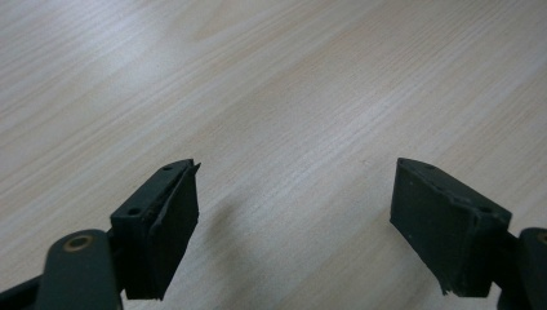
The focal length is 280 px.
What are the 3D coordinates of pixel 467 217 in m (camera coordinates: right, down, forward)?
(0.044, 0.014, 0.063)

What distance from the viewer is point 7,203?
0.418 ft

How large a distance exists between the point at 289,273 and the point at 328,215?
2.7cm

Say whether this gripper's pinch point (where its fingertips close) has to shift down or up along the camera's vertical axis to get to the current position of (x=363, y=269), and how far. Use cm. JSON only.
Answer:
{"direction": "down", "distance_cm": 3.4}

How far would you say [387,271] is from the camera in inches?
4.00

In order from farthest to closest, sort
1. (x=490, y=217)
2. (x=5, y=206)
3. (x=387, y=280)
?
(x=5, y=206)
(x=387, y=280)
(x=490, y=217)

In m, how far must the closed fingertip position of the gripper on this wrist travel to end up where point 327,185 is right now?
0.014

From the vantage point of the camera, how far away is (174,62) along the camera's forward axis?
15.4 centimetres

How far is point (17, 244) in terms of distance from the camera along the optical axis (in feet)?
0.389

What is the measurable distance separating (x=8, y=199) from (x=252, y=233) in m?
0.115

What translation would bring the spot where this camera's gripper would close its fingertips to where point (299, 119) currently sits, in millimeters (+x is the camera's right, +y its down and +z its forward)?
(3, -24, 18)

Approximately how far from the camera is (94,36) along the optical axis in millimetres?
169

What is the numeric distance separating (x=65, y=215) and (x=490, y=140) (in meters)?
0.188

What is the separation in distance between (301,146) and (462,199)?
7.0 centimetres

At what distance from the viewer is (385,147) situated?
0.122 meters

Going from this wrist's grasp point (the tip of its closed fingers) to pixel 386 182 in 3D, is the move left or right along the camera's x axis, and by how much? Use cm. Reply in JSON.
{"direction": "right", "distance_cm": 3.7}

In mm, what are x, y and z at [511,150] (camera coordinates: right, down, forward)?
(100, -2, 116)

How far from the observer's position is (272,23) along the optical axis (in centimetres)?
16.0

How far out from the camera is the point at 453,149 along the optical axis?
11.9 cm

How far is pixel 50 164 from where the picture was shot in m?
0.134

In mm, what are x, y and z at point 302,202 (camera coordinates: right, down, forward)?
(12, 19, 115)

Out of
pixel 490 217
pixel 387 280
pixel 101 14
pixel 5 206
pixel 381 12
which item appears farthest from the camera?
pixel 101 14

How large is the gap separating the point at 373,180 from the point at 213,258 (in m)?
0.072

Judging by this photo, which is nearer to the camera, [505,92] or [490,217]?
[490,217]

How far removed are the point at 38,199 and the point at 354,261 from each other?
0.141 meters

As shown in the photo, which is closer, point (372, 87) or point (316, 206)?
point (316, 206)

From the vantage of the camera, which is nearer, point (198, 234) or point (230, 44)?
point (198, 234)
